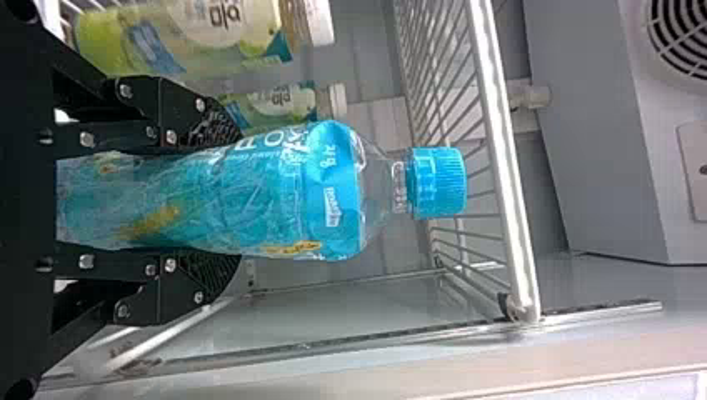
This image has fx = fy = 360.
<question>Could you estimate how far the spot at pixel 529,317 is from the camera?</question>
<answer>225 millimetres</answer>
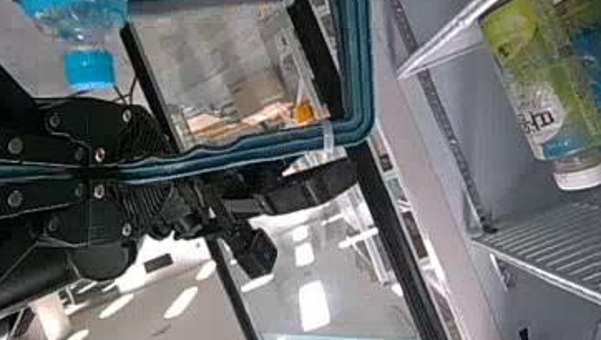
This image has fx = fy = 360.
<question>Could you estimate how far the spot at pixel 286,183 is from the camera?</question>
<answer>314 millimetres</answer>
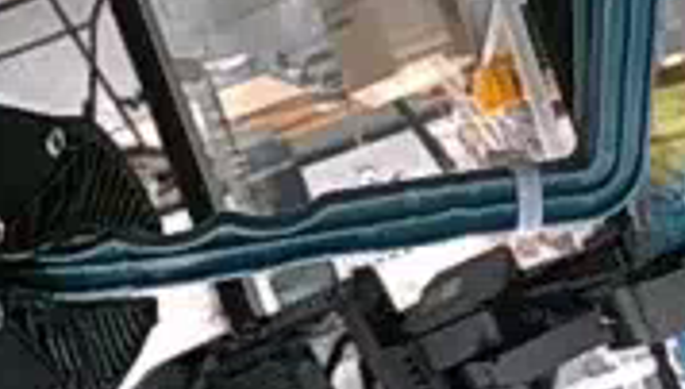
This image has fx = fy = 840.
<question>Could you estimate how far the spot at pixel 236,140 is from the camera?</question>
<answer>919 millimetres</answer>
